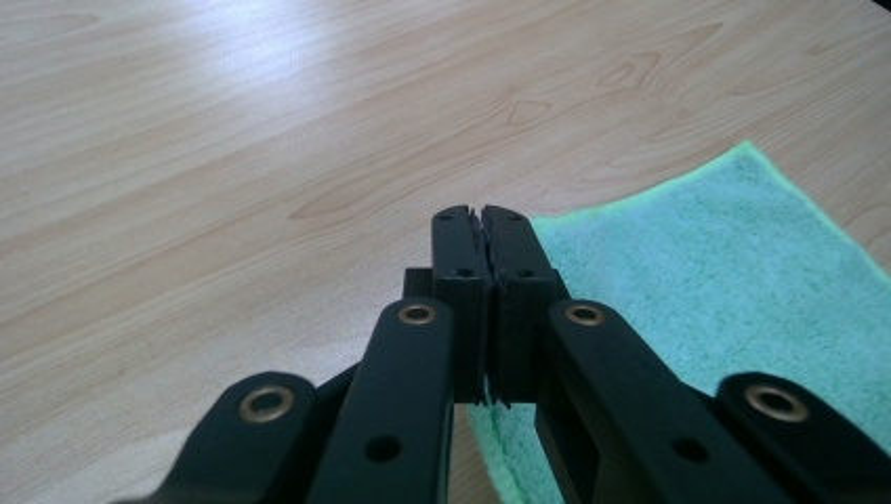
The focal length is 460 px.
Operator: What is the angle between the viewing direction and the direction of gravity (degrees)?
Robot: 30
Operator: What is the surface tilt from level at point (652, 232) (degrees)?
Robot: 1
